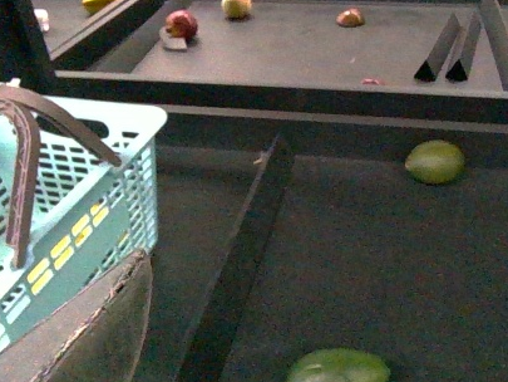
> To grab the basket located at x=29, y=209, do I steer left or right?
left
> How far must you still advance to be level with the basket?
22.7 cm
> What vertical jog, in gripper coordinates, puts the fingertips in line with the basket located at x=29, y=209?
15.1 cm down
